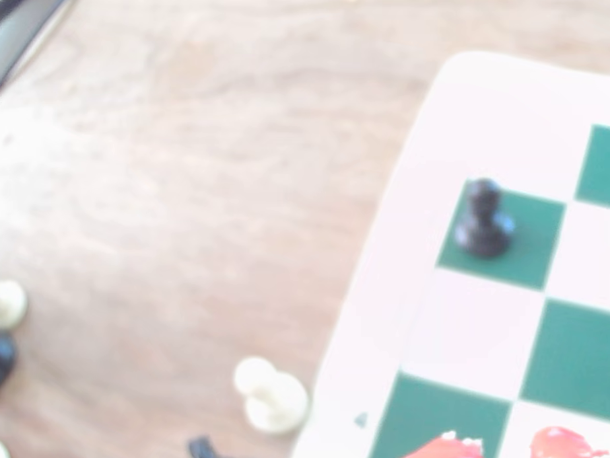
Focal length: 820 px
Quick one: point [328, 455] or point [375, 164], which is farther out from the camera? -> point [375, 164]
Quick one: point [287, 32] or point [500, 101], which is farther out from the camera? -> point [287, 32]
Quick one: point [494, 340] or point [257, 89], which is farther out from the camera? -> point [257, 89]
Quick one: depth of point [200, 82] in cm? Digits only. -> 33.7
